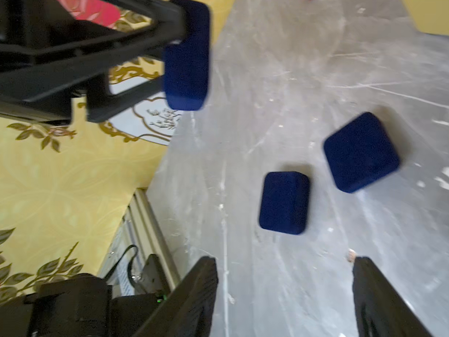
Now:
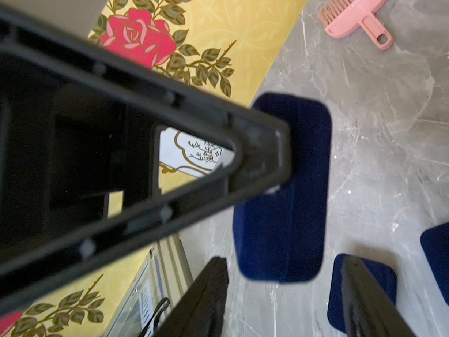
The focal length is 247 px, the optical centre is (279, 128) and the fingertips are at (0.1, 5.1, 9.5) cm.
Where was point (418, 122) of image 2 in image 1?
[331, 57]
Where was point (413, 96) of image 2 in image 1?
[330, 35]
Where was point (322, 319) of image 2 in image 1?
[258, 228]
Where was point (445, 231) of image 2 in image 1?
[338, 135]
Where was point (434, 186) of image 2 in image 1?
[339, 106]
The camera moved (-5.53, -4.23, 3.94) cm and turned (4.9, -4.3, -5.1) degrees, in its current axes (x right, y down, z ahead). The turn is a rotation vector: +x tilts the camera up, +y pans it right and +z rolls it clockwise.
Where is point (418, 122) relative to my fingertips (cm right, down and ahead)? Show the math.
In image 1: (331, 57)
Lens distortion: small
Corrected for the turn = (331, 57) rotated by (-4.9, 4.3, 5.1) degrees = (355, 84)
Parallax in x = 355 − 418 = -63 px
Pixels from centre = 355 − 279 = 76 px
Depth = (focal length × move right − pixels from centre × move ahead) ÷ parallax = (247 × (-5.53) − 76 × 3.94) ÷ (-63) = (-1365.91 − 299.44) ÷ (-63) = -1665.35 ÷ (-63) = 26.4 cm
Right of the camera = (x − centre x) × depth ÷ focal length = (418 − 279) × 26.4 ÷ 247 = 14.9 cm
Down from the camera = (y − centre y) × depth ÷ focal length = (122 − 128) × 26.4 ÷ 247 = -0.6 cm
Offset = (right, down, depth) − fingertips = (14.9, -0.6, 26.4) − (0.1, 5.1, 9.5) = (14.8, -5.7, 16.9) cm
Between the fingers? no
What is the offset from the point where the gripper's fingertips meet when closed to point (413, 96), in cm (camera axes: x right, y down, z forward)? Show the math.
In image 1: (330, 35)
Lens distortion: small
Corrected for the turn = (330, 35) rotated by (-4.9, 4.3, 5.1) degrees = (355, 62)
Parallax in x = 355 − 413 = -58 px
Pixels from centre = 355 − 279 = 76 px
Depth = (focal length × move right − pixels from centre × move ahead) ÷ parallax = (247 × (-5.53) − 76 × 3.94) ÷ (-58) = (-1365.91 − 299.44) ÷ (-58) = -1665.35 ÷ (-58) = 28.7 cm
Right of the camera ≈ 15.5 cm
Down from the camera ≈ -3.5 cm
Offset = (right, down, depth) − fingertips = (15.5, -3.5, 28.7) − (0.1, 5.1, 9.5) = (15.4, -8.6, 19.2) cm
Between the fingers? no
